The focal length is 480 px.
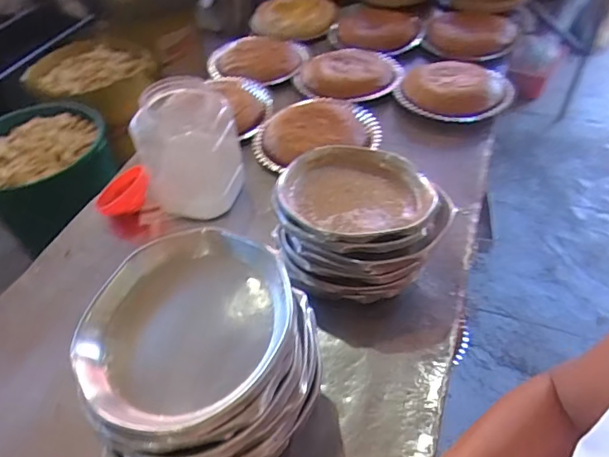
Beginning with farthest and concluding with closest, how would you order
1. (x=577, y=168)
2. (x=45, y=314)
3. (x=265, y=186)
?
(x=577, y=168) → (x=265, y=186) → (x=45, y=314)

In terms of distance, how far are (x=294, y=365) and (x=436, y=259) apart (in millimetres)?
314

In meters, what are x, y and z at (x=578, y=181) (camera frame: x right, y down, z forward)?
(1.138, -0.194, 1.988)

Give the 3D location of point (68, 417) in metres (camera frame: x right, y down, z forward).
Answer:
(-0.267, 0.214, 0.542)

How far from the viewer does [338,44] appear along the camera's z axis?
1.09m

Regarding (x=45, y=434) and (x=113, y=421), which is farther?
(x=45, y=434)

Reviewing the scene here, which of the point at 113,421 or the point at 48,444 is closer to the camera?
the point at 113,421

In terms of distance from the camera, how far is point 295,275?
597 millimetres

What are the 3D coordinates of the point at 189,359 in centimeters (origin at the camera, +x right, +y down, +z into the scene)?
(-10.9, 12.4, 45.2)

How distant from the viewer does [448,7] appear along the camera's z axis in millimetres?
1162

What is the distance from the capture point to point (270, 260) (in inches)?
18.16

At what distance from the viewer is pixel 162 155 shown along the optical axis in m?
0.67

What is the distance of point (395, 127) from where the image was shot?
86.2 centimetres

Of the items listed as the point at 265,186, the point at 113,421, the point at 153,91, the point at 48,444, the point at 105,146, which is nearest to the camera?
the point at 113,421

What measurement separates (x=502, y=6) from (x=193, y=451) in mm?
1197

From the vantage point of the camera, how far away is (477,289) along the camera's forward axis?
1648mm

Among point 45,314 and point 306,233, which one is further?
point 45,314

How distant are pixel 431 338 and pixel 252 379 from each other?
0.959ft

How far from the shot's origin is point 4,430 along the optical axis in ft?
1.78

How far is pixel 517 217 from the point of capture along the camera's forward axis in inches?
72.69

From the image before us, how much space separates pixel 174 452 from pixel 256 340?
11.6cm

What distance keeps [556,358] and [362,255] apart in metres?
1.22

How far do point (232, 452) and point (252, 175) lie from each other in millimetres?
495
